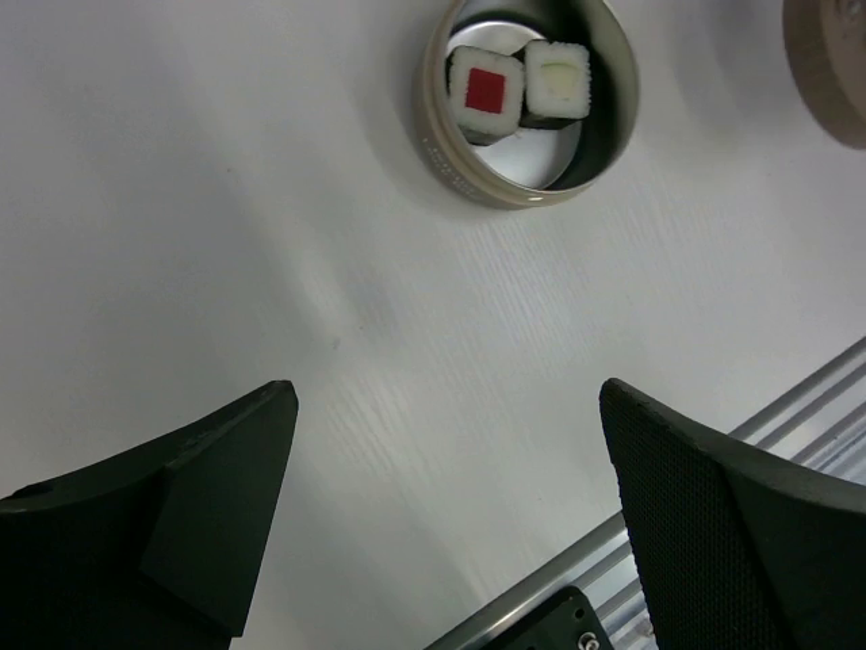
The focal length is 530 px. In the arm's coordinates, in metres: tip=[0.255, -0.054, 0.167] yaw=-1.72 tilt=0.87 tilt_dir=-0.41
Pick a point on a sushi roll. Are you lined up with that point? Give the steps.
Sushi roll: at (485, 80)
Going straight down, the gripper lands at: (367, 349)
Gap right in the image ≈ 0.057 m
Gap up in the image ≈ 0.140 m
Image right, in the arm's axes = (cos(yaw), sin(yaw)) = (cos(-1.72), sin(-1.72)) = (-0.149, -0.989)
Image up, in the arm's axes = (-sin(yaw), cos(yaw)) = (0.989, -0.149)
Move = gap right · image right + gap up · image up = 0.057 · (-0.149, -0.989) + 0.140 · (0.989, -0.149) = (0.130, -0.077) m
Target = tip + move = (0.255, -0.054) + (0.130, -0.077) = (0.385, -0.131) m
Distance to move = √(0.130² + (-0.077)²) = 0.151 m
Lined up (within 0.02 m)? 0.151 ≥ 0.02, so no
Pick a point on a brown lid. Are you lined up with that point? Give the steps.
Brown lid: at (826, 30)
Going straight down, the gripper lands at: (367, 349)
Gap right in the image ≈ 0.209 m
Gap up in the image ≈ 0.157 m
Image right, in the arm's axes = (cos(yaw), sin(yaw)) = (cos(-1.72), sin(-1.72)) = (-0.149, -0.989)
Image up, in the arm's axes = (-sin(yaw), cos(yaw)) = (0.989, -0.149)
Move = gap right · image right + gap up · image up = 0.209 · (-0.149, -0.989) + 0.157 · (0.989, -0.149) = (0.124, -0.230) m
Target = tip + move = (0.255, -0.054) + (0.124, -0.230) = (0.379, -0.284) m
Distance to move = √(0.124² + (-0.230)²) = 0.261 m
Lined up (within 0.02 m)? 0.261 ≥ 0.02, so no
